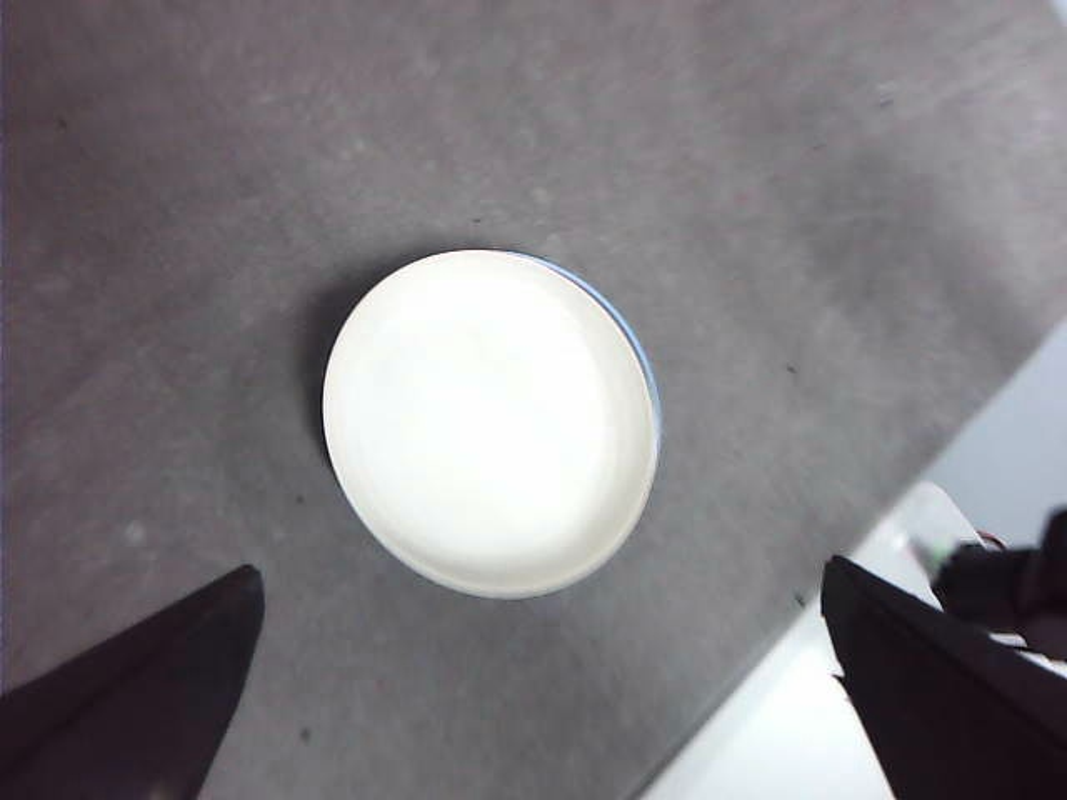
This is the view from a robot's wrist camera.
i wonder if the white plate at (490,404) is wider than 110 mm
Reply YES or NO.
YES.
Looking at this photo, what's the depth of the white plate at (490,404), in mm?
451
